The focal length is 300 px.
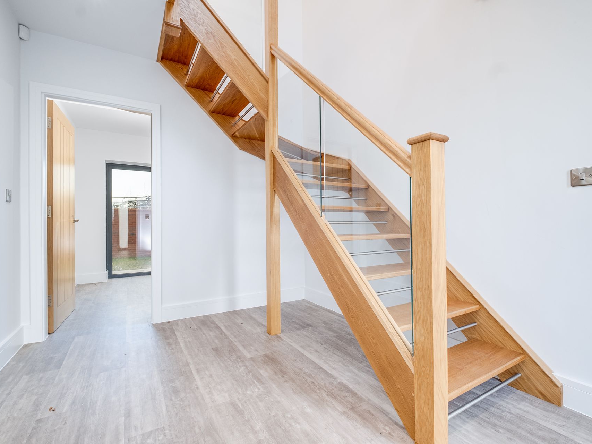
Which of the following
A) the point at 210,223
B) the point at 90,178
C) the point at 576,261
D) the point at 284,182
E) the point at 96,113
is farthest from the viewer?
the point at 90,178

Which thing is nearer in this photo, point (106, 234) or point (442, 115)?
point (442, 115)

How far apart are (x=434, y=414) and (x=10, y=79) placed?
329 centimetres

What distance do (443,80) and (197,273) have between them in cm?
267

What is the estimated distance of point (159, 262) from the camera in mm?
2845

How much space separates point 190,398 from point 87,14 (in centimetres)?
269

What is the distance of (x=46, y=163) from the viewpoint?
2.57m

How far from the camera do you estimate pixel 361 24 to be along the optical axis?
279 centimetres

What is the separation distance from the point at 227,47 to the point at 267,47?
34 cm

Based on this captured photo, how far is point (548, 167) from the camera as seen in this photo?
1543mm

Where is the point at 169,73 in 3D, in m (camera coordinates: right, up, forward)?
(-1.21, 1.42, 2.93)

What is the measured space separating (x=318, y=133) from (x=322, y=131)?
40 millimetres

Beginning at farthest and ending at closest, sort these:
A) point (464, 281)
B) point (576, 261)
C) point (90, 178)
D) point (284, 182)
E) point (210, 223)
1. point (90, 178)
2. point (210, 223)
3. point (284, 182)
4. point (464, 281)
5. point (576, 261)

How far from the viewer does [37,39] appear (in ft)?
8.09

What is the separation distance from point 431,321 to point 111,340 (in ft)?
7.86

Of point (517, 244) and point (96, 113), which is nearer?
point (517, 244)

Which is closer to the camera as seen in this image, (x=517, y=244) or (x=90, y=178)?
(x=517, y=244)

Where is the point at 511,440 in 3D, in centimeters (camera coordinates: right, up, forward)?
(91, -91, 126)

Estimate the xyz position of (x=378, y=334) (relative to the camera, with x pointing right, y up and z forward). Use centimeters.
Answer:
(40, -55, 147)

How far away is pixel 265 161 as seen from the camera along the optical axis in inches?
114

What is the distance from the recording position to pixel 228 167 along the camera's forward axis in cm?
322

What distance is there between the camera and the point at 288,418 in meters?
1.43

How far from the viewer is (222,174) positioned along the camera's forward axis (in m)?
3.19
